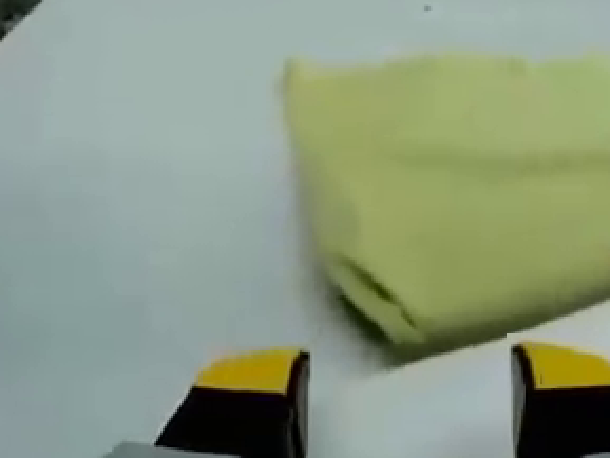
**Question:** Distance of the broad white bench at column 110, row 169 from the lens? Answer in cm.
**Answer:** 24.1

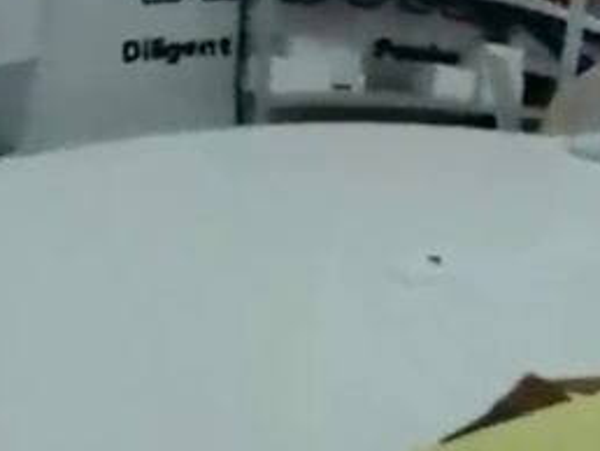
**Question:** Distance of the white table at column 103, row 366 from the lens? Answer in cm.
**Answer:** 21.5

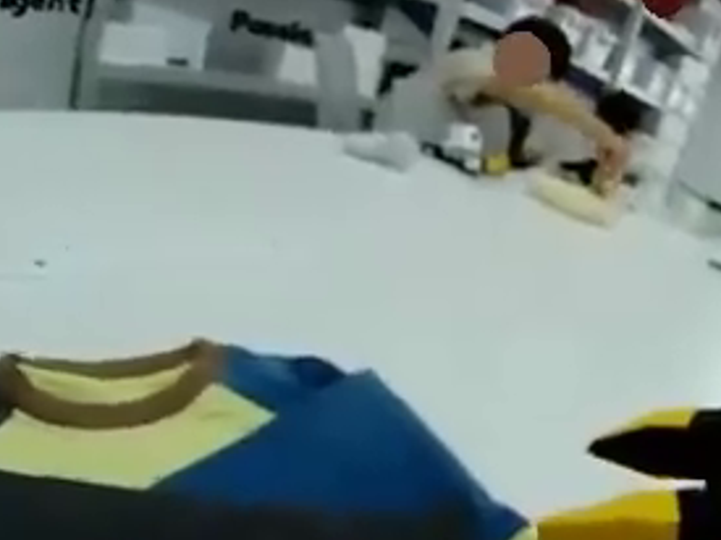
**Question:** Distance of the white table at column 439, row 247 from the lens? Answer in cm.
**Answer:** 65.4

